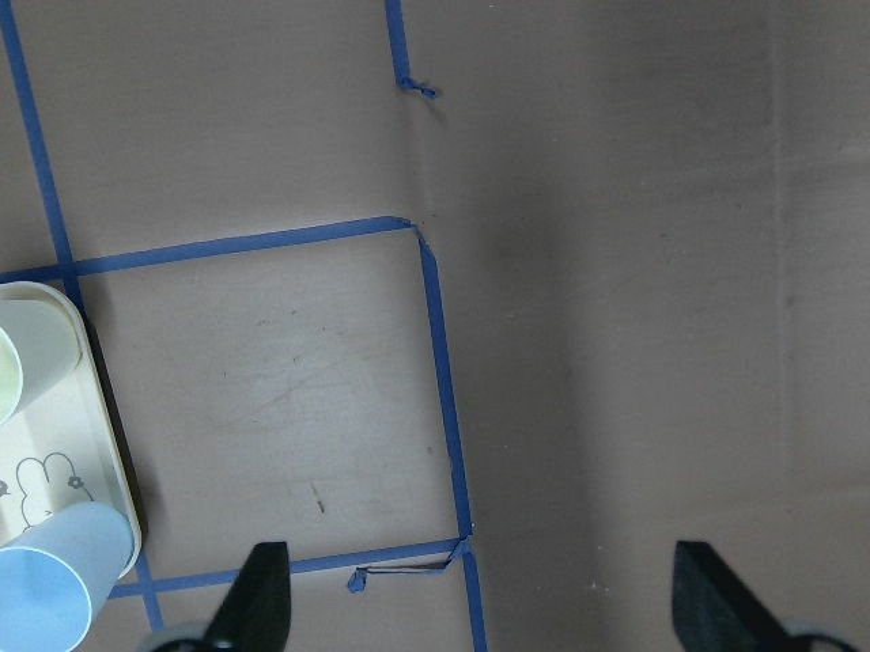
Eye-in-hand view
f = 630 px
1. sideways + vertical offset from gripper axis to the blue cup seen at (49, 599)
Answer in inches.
left 10.9 in; down 6.1 in
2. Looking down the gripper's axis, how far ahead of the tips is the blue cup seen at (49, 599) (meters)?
0.246 m
